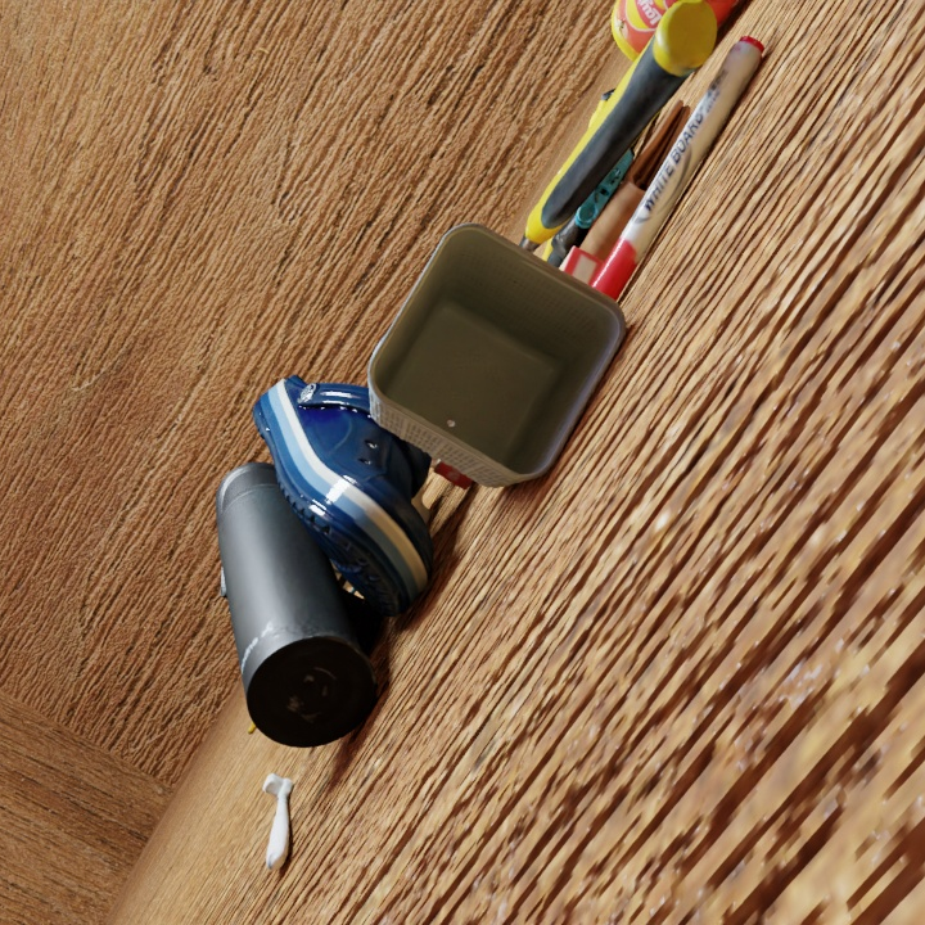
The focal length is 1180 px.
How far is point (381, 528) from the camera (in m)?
0.839
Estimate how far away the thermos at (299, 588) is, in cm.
71.5
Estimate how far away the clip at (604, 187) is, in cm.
75.0
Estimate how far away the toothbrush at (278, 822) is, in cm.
68.0
